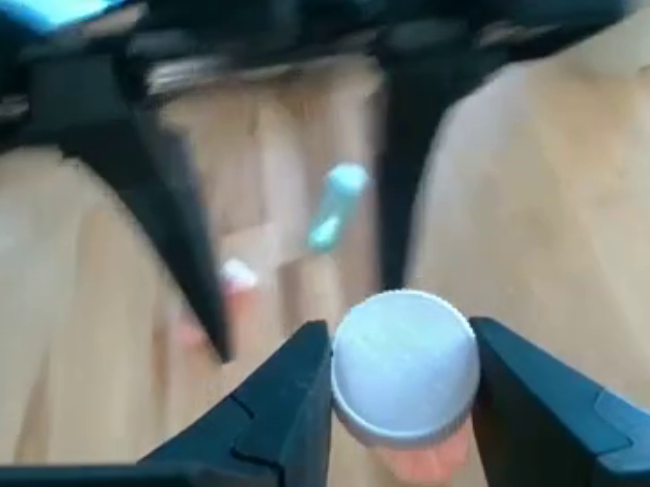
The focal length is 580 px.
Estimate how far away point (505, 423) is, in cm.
8.2
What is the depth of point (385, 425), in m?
0.088
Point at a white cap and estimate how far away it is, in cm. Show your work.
Location: (405, 358)
Edge pixels: (405, 290), (405, 446)
Apparent size = 446 − 290 = 156 px
Physical size ≈ 2.5 cm
Depth = focal length × physical size ÷ apparent size = 580 × 2.5 ÷ 156 = 9.3 cm
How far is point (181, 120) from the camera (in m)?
0.566
